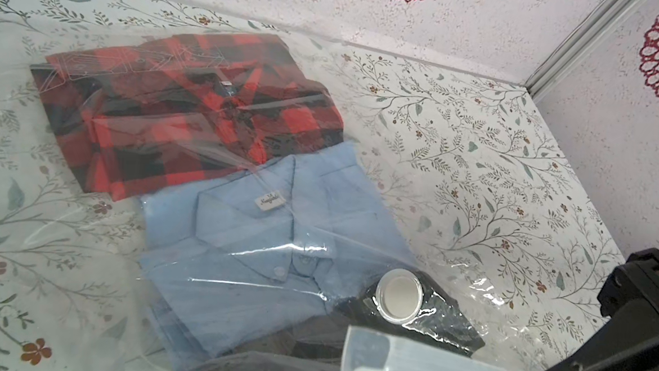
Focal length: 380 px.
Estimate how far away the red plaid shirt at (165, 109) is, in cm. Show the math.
Actual size ≈ 29.2 cm
Endpoints: (54, 135), (304, 77)
Size in pixels = √((304 − 54)² + (135 − 77)²) = 257 px
Distance from the camera = focal length × actual size / size in pixels = 380 × 29.2 / 257 = 43.2 cm
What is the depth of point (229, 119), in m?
0.456
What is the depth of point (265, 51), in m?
0.539
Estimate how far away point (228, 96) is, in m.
0.470
